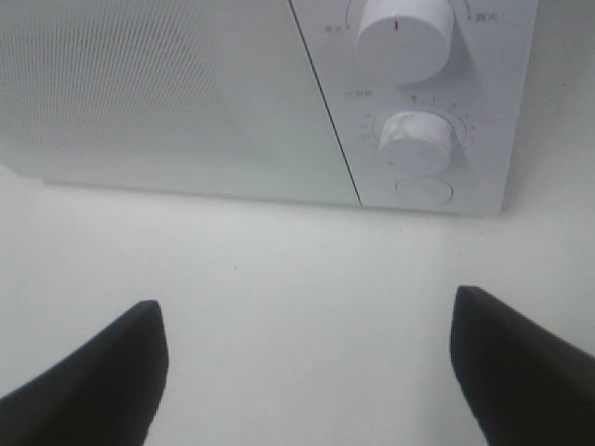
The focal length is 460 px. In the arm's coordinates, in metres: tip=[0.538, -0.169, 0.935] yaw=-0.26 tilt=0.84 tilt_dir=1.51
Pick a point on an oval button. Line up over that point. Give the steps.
Oval button: pixel (426, 190)
Where the gripper would land: (356, 391)
Gap right in the picture ≈ 0.054 m
Gap up in the picture ≈ 0.109 m
Picture right, in the arm's axes = (cos(yaw), sin(yaw)) = (cos(-0.26), sin(-0.26)) = (0.966, -0.257)
Picture up, in the arm's axes = (-sin(yaw), cos(yaw)) = (0.257, 0.966)
Move = gap right * picture right + gap up * picture up = 0.054 * (0.966, -0.257) + 0.109 * (0.257, 0.966) = (0.080, 0.091) m
New position = tip + move = (0.538, -0.169) + (0.080, 0.091) = (0.618, -0.078) m
Distance to move = sqrt(0.080^2 + 0.091^2) = 0.121 m
Lined up before moving (within 0.02 m)? 0.121 >= 0.02, so no
